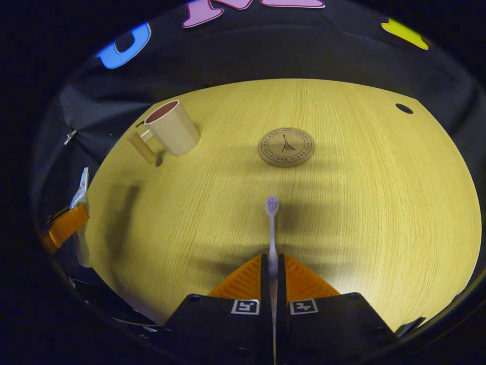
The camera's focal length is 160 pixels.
The width of the round tan coaster at column 287, row 145 is 8.8 cm.
